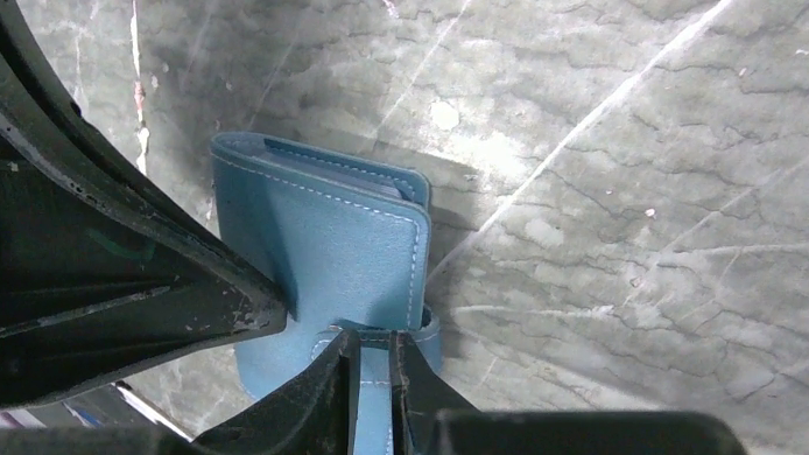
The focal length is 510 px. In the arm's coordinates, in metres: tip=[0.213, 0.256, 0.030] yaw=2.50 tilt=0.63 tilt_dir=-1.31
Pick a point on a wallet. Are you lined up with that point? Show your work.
Wallet: pixel (321, 210)
Going straight down, the gripper lands at: (378, 337)
Error right in the image ≈ -0.018 m
Error up in the image ≈ 0.037 m
Image right, in the arm's axes = (cos(yaw), sin(yaw)) = (cos(2.50), sin(2.50)) = (-0.801, 0.598)
Image up, in the arm's axes = (-sin(yaw), cos(yaw)) = (-0.598, -0.801)
Move = error right × image right + error up × image up = -0.018 × (-0.801, 0.598) + 0.037 × (-0.598, -0.801) = (-0.008, -0.040) m
Target = tip + move = (0.213, 0.256) + (-0.008, -0.040) = (0.205, 0.216) m
Distance to move = √((-0.008)² + (-0.040)²) = 0.041 m
Lined up (within 0.02 m)? 0.041 ≥ 0.02, so no
